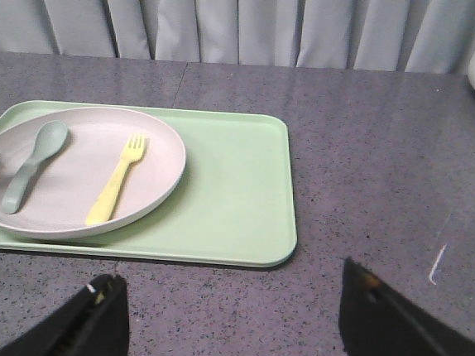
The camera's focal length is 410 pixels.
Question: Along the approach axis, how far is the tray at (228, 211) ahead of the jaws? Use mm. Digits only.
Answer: 291

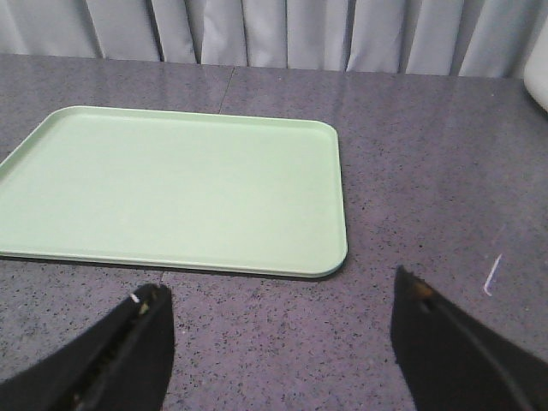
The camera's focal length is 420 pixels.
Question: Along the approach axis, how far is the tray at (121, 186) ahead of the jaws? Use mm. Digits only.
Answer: 333

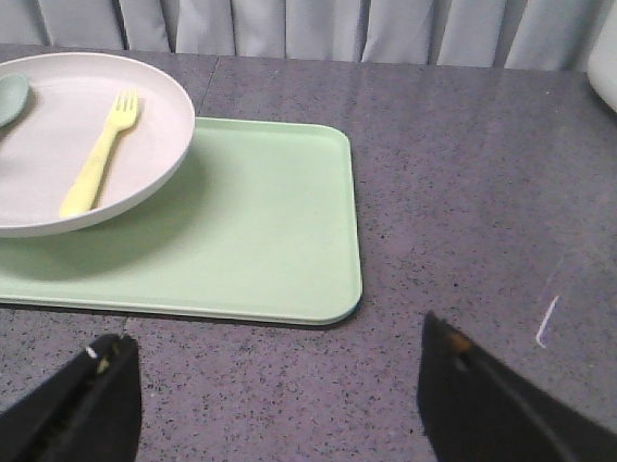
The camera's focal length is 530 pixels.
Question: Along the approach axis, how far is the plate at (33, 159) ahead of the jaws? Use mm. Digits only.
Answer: 374

